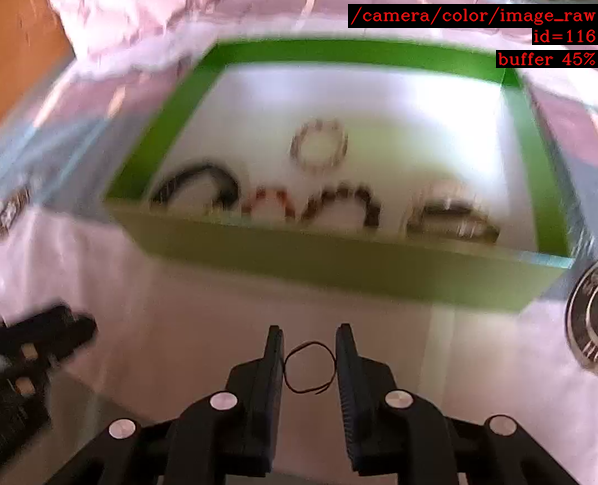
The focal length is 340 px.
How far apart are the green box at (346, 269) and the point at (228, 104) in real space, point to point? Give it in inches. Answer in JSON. {"result_in": 9.4}
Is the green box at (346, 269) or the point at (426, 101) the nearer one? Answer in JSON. {"result": "green box at (346, 269)"}
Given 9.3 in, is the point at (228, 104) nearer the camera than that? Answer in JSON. {"result": false}
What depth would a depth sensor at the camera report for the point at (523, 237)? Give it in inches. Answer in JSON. {"result_in": 7.6}
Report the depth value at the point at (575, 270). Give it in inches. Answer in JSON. {"result_in": 7.3}
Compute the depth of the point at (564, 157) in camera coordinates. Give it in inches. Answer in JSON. {"result_in": 9.7}
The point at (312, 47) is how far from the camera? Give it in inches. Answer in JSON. {"result_in": 10.8}
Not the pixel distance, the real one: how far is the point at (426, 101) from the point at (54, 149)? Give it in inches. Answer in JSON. {"result_in": 18.4}
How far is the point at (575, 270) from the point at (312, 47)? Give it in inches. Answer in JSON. {"result_in": 11.2}
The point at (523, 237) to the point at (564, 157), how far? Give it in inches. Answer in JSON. {"result_in": 5.5}
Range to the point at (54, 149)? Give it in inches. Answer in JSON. {"result_in": 14.7}
